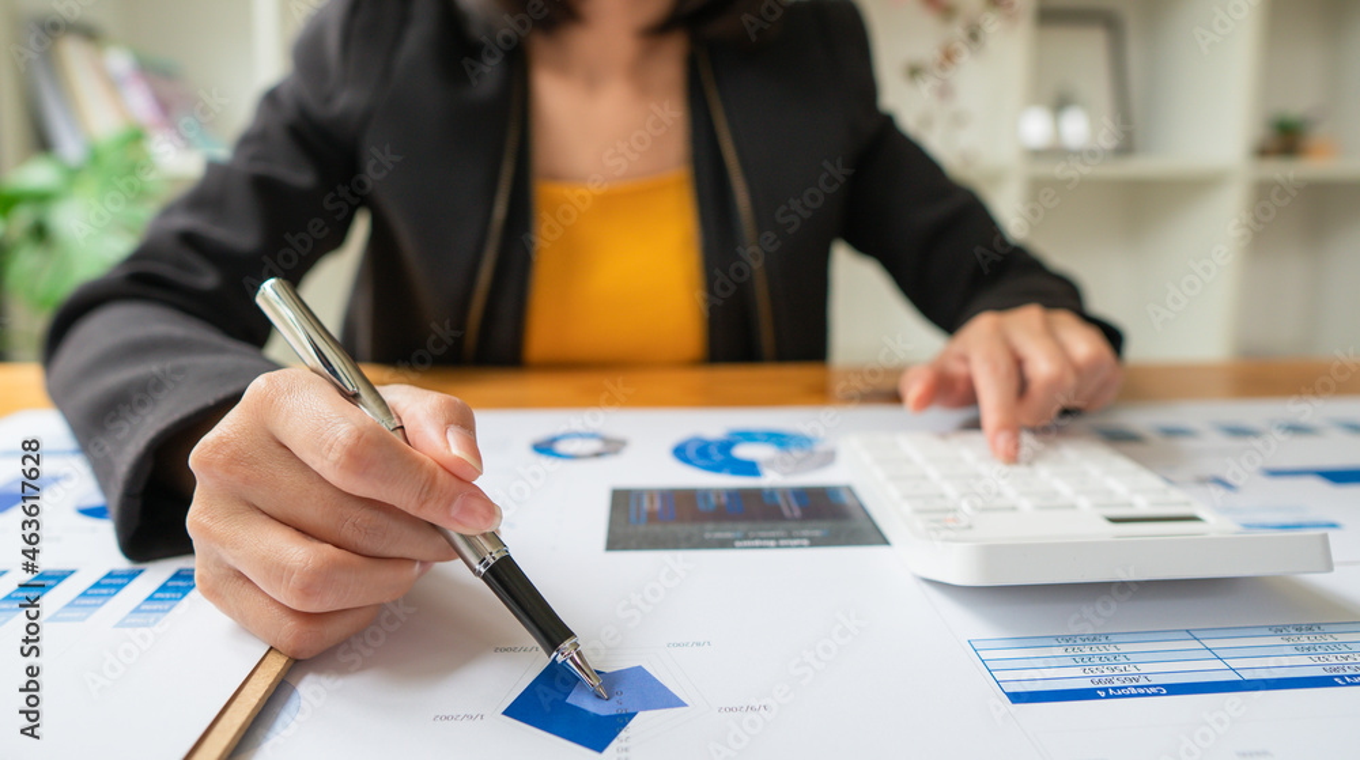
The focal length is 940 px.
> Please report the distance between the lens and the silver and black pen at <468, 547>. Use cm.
24.7 cm.
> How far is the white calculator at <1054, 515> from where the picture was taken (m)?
I'd say 0.299 m.
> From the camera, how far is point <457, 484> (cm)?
Approximately 23.9 cm.
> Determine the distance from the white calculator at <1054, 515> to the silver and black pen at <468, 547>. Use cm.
My estimate is 18.2 cm.
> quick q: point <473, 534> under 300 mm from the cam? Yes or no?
Yes
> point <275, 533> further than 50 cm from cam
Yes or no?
No
